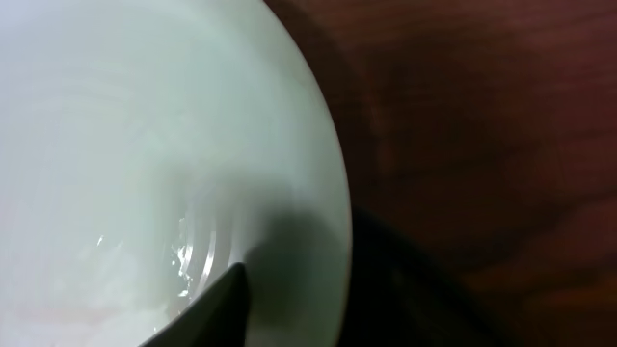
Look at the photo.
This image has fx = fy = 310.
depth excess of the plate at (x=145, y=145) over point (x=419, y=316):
49 millimeters
